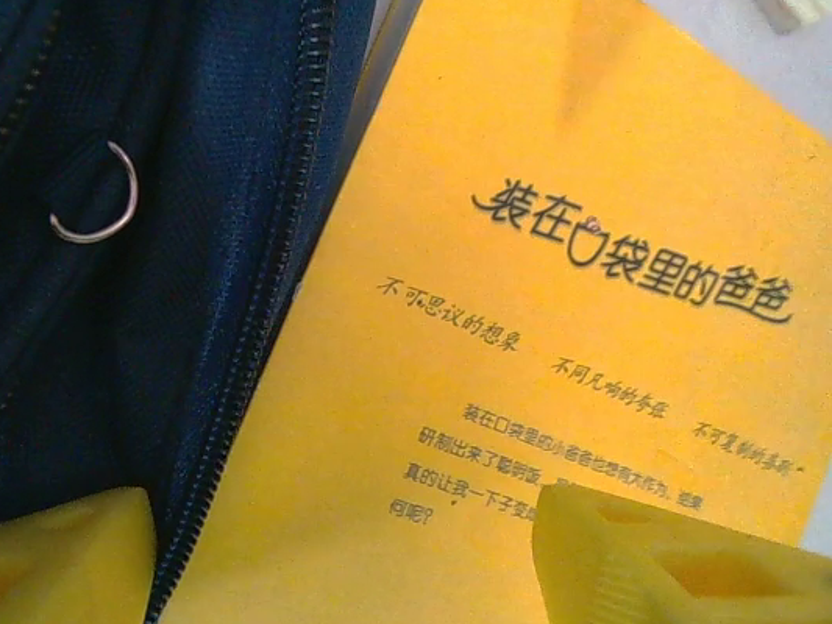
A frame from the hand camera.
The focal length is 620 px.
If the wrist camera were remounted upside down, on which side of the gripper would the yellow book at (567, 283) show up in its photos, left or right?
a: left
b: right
a
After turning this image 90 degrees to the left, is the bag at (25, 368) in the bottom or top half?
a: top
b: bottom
b
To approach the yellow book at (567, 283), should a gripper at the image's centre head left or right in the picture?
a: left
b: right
b
